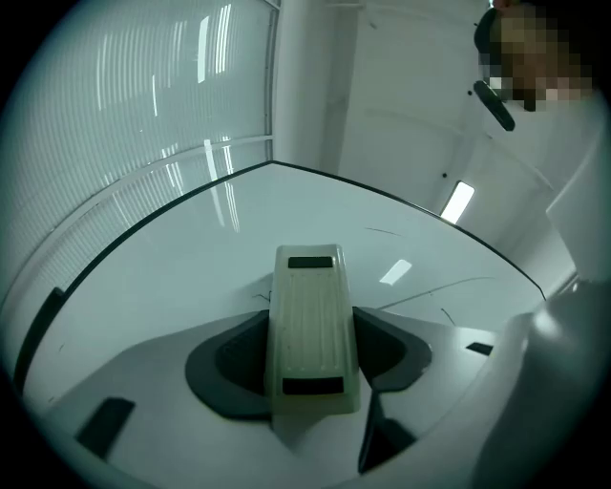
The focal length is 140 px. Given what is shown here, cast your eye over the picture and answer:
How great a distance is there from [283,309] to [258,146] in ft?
4.063

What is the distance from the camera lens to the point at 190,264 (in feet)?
0.443

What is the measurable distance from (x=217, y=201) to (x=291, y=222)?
144 millimetres

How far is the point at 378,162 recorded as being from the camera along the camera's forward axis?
1603 millimetres

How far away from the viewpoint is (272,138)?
3.347 feet

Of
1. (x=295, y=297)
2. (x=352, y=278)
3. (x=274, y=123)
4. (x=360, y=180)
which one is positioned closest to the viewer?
(x=295, y=297)

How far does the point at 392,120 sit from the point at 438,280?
6.425ft

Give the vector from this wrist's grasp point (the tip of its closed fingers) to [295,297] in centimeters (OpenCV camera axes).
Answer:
(-1.6, -1.6, -1.8)

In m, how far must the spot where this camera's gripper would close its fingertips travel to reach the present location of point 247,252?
0.098

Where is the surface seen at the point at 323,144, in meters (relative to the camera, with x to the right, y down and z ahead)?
(0.220, -1.362, 1.798)

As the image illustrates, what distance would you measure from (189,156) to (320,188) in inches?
30.47

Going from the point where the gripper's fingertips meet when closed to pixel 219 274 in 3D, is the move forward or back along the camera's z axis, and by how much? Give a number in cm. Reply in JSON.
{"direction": "forward", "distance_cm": 2.9}

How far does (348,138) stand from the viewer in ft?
5.178

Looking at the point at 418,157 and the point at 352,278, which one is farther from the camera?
the point at 418,157

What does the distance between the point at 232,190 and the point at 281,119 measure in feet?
3.951

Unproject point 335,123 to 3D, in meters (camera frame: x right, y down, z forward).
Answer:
(0.365, -1.534, 1.549)

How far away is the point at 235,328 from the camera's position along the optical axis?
6.2 cm

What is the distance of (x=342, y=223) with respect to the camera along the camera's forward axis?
21.8 centimetres

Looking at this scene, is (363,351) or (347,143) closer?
(363,351)

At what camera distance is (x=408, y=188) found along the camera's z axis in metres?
1.611

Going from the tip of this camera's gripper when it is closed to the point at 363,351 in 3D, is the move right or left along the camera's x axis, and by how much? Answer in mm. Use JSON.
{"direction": "right", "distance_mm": 24}

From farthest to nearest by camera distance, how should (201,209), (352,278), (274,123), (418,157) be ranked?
(418,157), (274,123), (201,209), (352,278)

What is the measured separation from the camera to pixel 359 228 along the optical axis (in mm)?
214

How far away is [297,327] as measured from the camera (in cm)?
8.0

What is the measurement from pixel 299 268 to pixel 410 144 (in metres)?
2.058

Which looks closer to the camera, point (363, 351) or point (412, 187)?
point (363, 351)

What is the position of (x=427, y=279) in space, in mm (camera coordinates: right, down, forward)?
(160, 51, 156)
